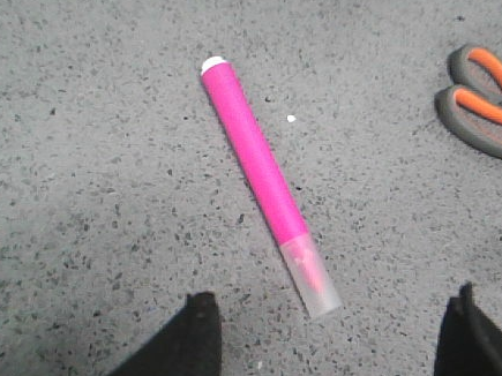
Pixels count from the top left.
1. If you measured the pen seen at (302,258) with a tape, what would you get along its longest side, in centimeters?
13.2 centimeters
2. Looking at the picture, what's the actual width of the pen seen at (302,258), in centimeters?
1.5 centimeters
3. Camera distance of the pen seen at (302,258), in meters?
0.251 meters
